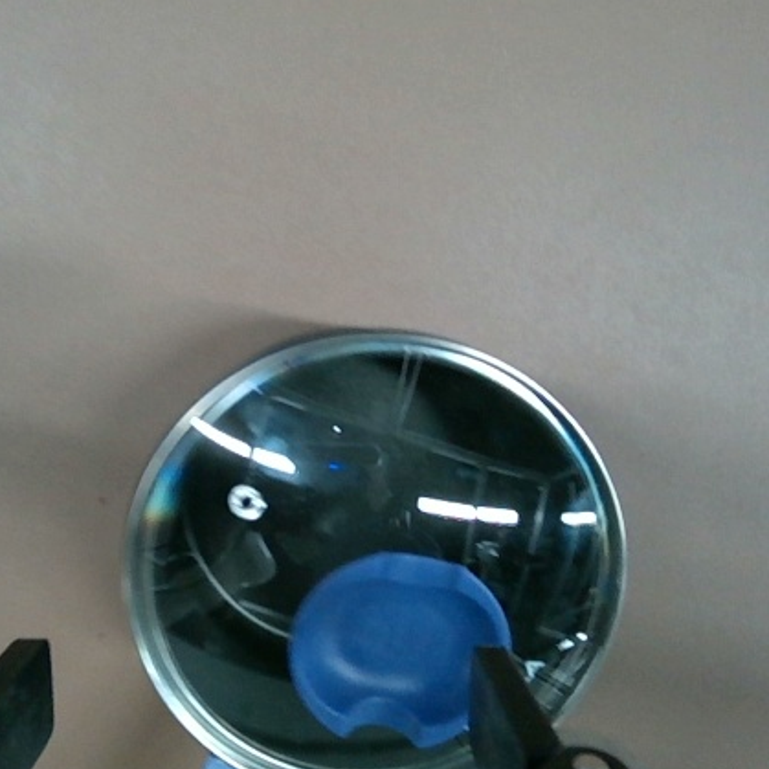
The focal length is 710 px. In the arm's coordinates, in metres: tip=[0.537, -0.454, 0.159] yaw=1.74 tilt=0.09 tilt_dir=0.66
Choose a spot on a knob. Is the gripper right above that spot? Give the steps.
Knob: pixel (393, 639)
Where the gripper would land: (267, 543)
Offset right in the image ≈ 0.036 m
Offset up in the image ≈ -0.004 m
Image right, in the arm's axes = (cos(yaw), sin(yaw)) = (cos(1.74), sin(1.74)) = (-0.168, 0.986)
Image up, in the arm's axes = (-sin(yaw), cos(yaw)) = (-0.986, -0.168)
Move = offset right × image right + offset up × image up = 0.036 × (-0.168, 0.986) + (-0.004) × (-0.986, -0.168) = (-0.002, 0.036) m
New position = tip + move = (0.537, -0.454) + (-0.002, 0.036) = (0.535, -0.418) m
Distance to move = √((-0.002)² + 0.036²) = 0.036 m
Lined up (within 0.02 m)? 0.036 ≥ 0.02, so no
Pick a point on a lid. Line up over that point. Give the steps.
Lid: pixel (265, 520)
Where the gripper would land: (267, 543)
Offset right in the image ≈ 0.000 m
Offset up in the image ≈ 0.009 m
Image right, in the arm's axes = (cos(yaw), sin(yaw)) = (cos(1.74), sin(1.74)) = (-0.168, 0.986)
Image up, in the arm's axes = (-sin(yaw), cos(yaw)) = (-0.986, -0.168)
Move = offset right × image right + offset up × image up = 0.000 × (-0.168, 0.986) + 0.009 × (-0.986, -0.168) = (-0.009, -0.002) m
New position = tip + move = (0.537, -0.454) + (-0.009, -0.002) = (0.528, -0.456) m
Distance to move = √((-0.009)² + (-0.002)²) = 0.009 m
Lined up before moving (within 0.02 m)? 0.009 < 0.02, so yes
